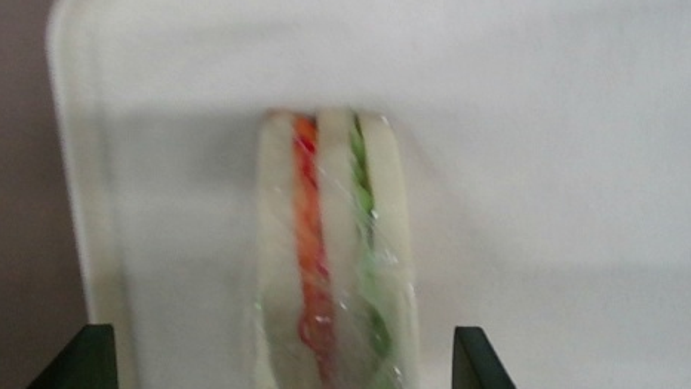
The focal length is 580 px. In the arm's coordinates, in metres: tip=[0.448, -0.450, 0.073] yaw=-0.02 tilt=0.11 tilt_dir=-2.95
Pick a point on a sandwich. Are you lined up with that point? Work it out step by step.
Sandwich: at (335, 306)
Going straight down, the gripper lands at: (292, 324)
Error right in the image ≈ 0.013 m
Error up in the image ≈ 0.005 m
Image right, in the arm's axes = (cos(yaw), sin(yaw)) = (cos(-0.02), sin(-0.02)) = (1.000, -0.020)
Image up, in the arm's axes = (-sin(yaw), cos(yaw)) = (0.020, 1.000)
Move = error right × image right + error up × image up = 0.013 × (1.000, -0.020) + 0.005 × (0.020, 1.000) = (0.013, 0.005) m
Target = tip + move = (0.448, -0.450) + (0.013, 0.005) = (0.461, -0.445) m
Distance to move = √(0.013² + 0.005²) = 0.014 m
Lined up (within 0.02 m)? 0.014 < 0.02, so yes
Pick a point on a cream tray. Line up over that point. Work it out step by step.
Cream tray: at (596, 83)
Going straight down, the gripper lands at: (292, 324)
Error right in the image ≈ 0.102 m
Error up in the image ≈ 0.066 m
Image right, in the arm's axes = (cos(yaw), sin(yaw)) = (cos(-0.02), sin(-0.02)) = (1.000, -0.020)
Image up, in the arm's axes = (-sin(yaw), cos(yaw)) = (0.020, 1.000)
Move = error right × image right + error up × image up = 0.102 × (1.000, -0.020) + 0.066 × (0.020, 1.000) = (0.103, 0.064) m
Target = tip + move = (0.448, -0.450) + (0.103, 0.064) = (0.551, -0.386) m
Distance to move = √(0.103² + 0.064²) = 0.121 m
Already lined up (within 0.02 m)? 0.121 ≥ 0.02, so no
